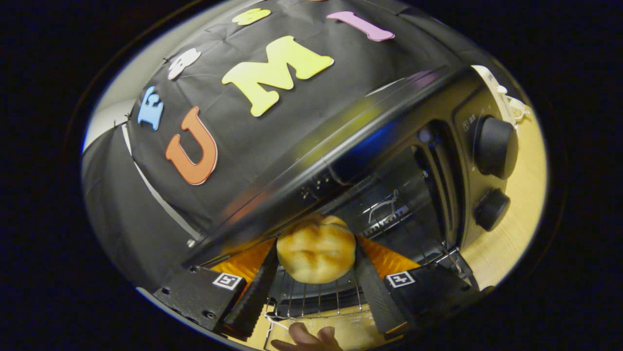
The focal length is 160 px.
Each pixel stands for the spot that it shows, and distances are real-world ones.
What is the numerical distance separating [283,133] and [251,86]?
25.1 centimetres

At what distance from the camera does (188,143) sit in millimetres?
464

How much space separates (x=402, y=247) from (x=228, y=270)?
0.168 meters

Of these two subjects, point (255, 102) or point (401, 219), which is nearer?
point (401, 219)

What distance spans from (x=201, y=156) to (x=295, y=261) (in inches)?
23.16

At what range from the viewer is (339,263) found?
0.327ft

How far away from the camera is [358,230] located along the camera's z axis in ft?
0.625

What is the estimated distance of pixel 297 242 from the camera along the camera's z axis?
0.360ft

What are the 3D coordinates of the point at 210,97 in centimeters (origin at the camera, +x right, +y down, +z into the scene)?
(-42.1, -37.0, 42.9)

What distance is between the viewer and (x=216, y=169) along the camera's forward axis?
48.4 centimetres

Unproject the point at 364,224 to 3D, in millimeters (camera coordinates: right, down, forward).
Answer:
(65, 69, 192)

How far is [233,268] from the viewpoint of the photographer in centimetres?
7.8

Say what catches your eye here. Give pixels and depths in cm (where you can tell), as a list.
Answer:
- desk (516, 229)
- open toaster oven (418, 161)
- bun (316, 250): 10.6 cm
- wire rack (311, 297)

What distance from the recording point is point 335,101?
0.415 meters

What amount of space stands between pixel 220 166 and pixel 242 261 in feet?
1.638

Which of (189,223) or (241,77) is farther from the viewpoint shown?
(189,223)

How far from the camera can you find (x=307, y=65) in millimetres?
392

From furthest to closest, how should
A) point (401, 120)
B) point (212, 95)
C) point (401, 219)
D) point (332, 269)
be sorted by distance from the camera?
point (212, 95), point (401, 219), point (332, 269), point (401, 120)
